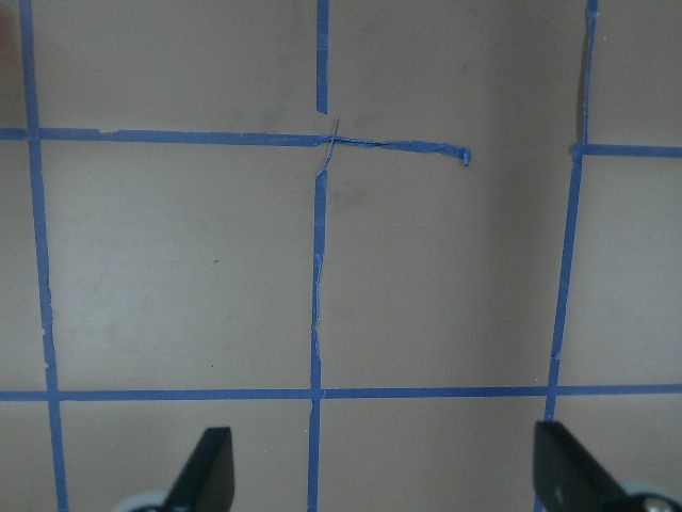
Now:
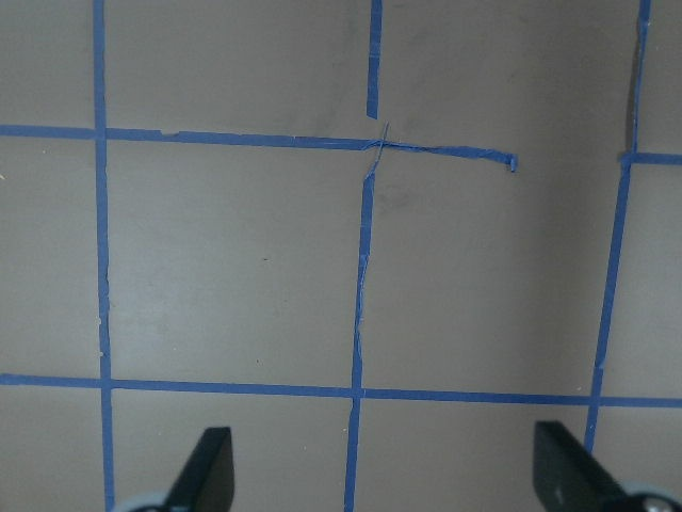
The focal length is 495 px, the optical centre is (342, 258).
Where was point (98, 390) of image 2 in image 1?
[45, 403]
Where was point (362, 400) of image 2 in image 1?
[322, 401]
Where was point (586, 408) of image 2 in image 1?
[544, 398]
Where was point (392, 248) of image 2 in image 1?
[347, 246]
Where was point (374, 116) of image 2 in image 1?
[324, 111]
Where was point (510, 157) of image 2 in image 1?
[464, 151]
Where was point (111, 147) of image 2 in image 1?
[46, 148]
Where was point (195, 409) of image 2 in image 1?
[149, 417]
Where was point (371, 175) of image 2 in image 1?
[323, 172]
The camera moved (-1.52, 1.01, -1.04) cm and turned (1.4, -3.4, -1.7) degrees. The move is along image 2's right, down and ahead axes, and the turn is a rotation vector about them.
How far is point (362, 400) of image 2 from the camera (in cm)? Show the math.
Match in image 1: (322, 401)
Lens distortion: small
With the camera's turn undone = (322, 401) rotated by (-1.4, 3.4, 1.7) degrees = (347, 414)
Disparity in x = 347 - 362 = -15 px
Pixels from centre = 347 - 342 = 5 px
Depth = (focal length · move right - pixels from centre · move ahead) / disparity = (495 · (-1.52) - 5 · (-1.04)) / (-15) = (-752.4 - (-5.2)) / (-15) = -747.2 / (-15) = 49.8 cm
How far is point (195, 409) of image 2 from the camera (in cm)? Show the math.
Match in image 1: (149, 417)
Lens distortion: small
With the camera's turn undone = (149, 417) rotated by (-1.4, 3.4, 1.7) degrees = (176, 422)
Disparity in x = 176 - 195 = -19 px
Pixels from centre = 176 - 342 = -166 px
Depth = (focal length · move right - pixels from centre · move ahead) / disparity = (495 · (-1.52) - (-166) · (-1.04)) / (-19) = (-752.4 - 172.64) / (-19) = -925.04 / (-19) = 48.7 cm
